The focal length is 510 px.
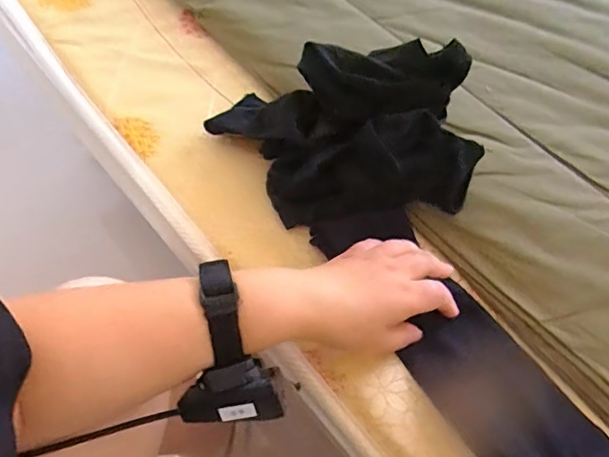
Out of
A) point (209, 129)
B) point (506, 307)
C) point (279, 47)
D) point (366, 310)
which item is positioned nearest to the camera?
point (366, 310)

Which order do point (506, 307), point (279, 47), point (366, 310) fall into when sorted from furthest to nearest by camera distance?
point (279, 47)
point (506, 307)
point (366, 310)

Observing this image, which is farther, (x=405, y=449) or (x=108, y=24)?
(x=108, y=24)

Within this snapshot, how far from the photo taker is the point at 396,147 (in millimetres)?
471

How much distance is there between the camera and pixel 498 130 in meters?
0.531

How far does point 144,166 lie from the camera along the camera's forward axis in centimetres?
53.4

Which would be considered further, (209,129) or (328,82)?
(209,129)

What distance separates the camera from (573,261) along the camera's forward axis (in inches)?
18.14

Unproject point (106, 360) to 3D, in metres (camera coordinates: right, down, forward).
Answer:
(-0.125, 0.083, 0.326)

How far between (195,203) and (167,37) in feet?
0.834

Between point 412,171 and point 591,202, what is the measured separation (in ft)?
0.581

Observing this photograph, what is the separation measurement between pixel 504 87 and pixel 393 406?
1.182 feet

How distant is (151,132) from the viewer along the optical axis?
0.552 meters

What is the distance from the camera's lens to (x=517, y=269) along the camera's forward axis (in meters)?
0.462

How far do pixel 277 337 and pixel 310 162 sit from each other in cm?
18.2

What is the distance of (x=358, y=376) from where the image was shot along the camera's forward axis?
0.425m

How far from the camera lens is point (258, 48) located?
0.597m

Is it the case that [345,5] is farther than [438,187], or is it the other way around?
[345,5]

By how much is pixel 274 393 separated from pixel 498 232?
0.256 meters

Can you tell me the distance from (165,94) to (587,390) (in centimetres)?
50.7

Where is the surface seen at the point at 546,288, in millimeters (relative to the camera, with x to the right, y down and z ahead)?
(214, 53, 454)

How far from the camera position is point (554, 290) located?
452 millimetres

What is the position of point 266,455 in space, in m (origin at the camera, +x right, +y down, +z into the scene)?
(-0.092, 0.550, 1.249)
